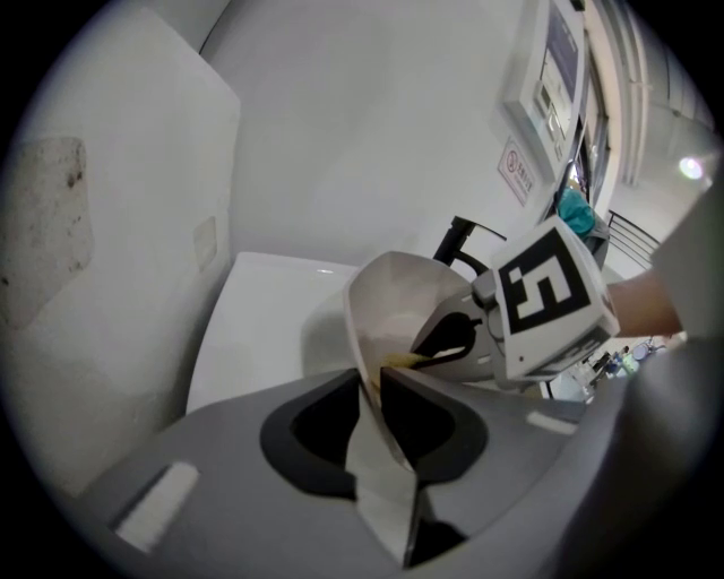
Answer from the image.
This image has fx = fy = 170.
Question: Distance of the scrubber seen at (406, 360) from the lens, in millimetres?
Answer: 183

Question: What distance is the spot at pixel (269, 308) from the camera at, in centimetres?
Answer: 18.5

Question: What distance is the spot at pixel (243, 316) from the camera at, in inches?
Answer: 6.4

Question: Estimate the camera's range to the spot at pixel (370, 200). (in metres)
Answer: 0.290

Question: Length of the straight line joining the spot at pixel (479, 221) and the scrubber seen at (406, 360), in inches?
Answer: 17.9

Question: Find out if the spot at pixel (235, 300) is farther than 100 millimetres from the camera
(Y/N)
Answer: Y

